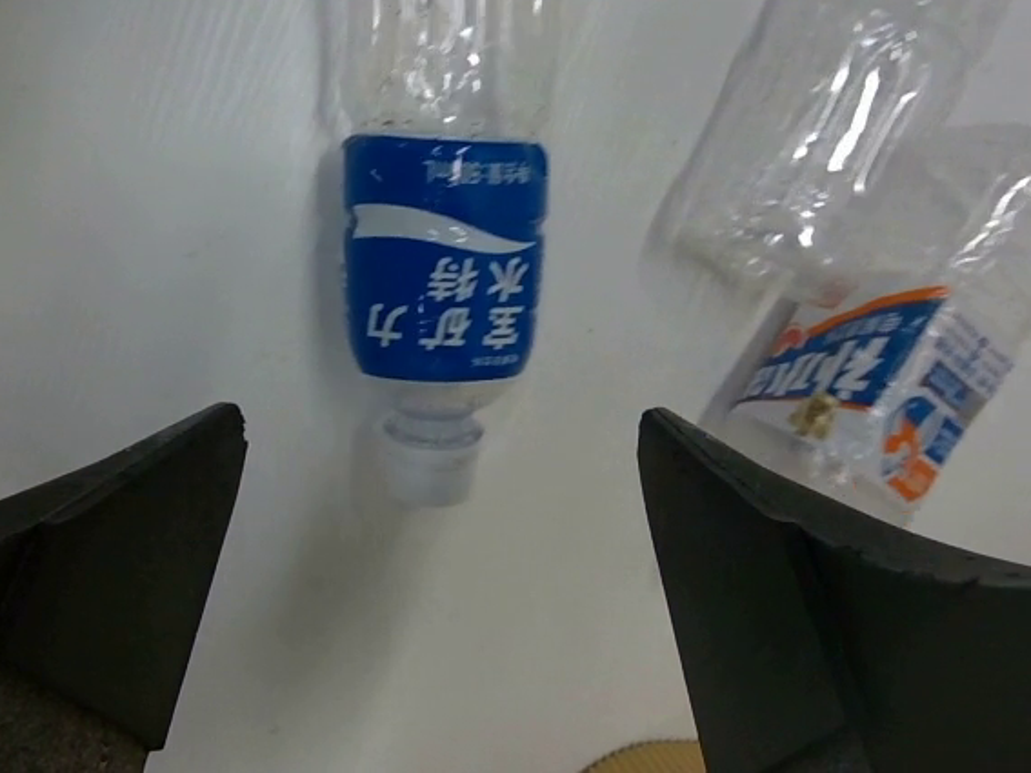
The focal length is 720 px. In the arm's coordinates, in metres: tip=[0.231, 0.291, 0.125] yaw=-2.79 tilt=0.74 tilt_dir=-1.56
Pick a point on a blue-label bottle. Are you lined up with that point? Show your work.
Blue-label bottle: at (440, 173)
Going straight down, the gripper lands at: (387, 365)
Offset right in the image ≈ 0.014 m
Offset up in the image ≈ 0.052 m
Image right, in the arm's axes = (cos(yaw), sin(yaw)) = (cos(-2.79), sin(-2.79)) = (-0.939, -0.344)
Image up, in the arm's axes = (-sin(yaw), cos(yaw)) = (0.344, -0.939)
Move = offset right × image right + offset up × image up = 0.014 × (-0.939, -0.344) + 0.052 × (0.344, -0.939) = (0.005, -0.054) m
Target = tip + move = (0.231, 0.291) + (0.005, -0.054) = (0.236, 0.237) m
Length of the move = √(0.005² + (-0.054)²) = 0.054 m
Lined up (within 0.02 m)? 0.054 ≥ 0.02, so no
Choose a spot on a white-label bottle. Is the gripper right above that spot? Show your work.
White-label bottle: at (859, 382)
Going straight down, the gripper lands at: (387, 365)
Offset right in the image ≈ 0.165 m
Offset up in the image ≈ -0.016 m
Image right, in the arm's axes = (cos(yaw), sin(yaw)) = (cos(-2.79), sin(-2.79)) = (-0.939, -0.344)
Image up, in the arm's axes = (-sin(yaw), cos(yaw)) = (0.344, -0.939)
Move = offset right × image right + offset up × image up = 0.165 × (-0.939, -0.344) + (-0.016) × (0.344, -0.939) = (-0.160, -0.042) m
Target = tip + move = (0.231, 0.291) + (-0.160, -0.042) = (0.071, 0.249) m
Length of the move = √((-0.160)² + (-0.042)²) = 0.165 m
Lined up (within 0.02 m)? 0.165 ≥ 0.02, so no
